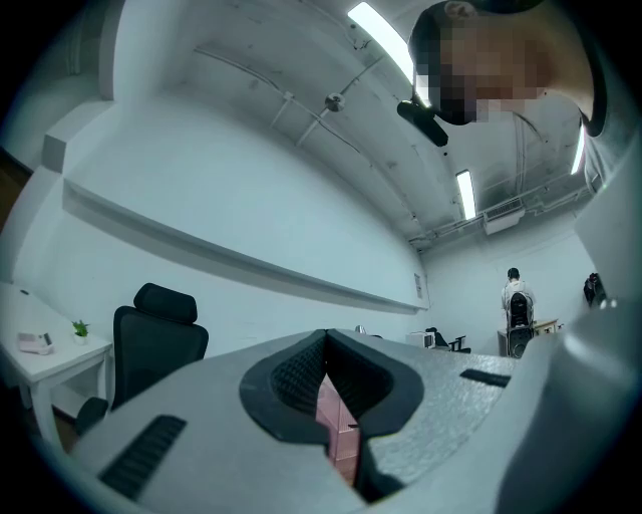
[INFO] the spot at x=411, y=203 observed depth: 2.74 meters
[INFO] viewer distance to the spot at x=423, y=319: 3.19 meters
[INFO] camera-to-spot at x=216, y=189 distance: 0.91 meters
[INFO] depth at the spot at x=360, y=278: 1.71 meters
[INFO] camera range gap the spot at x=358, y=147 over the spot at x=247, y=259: 0.82 meters
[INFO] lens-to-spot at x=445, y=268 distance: 3.36 meters
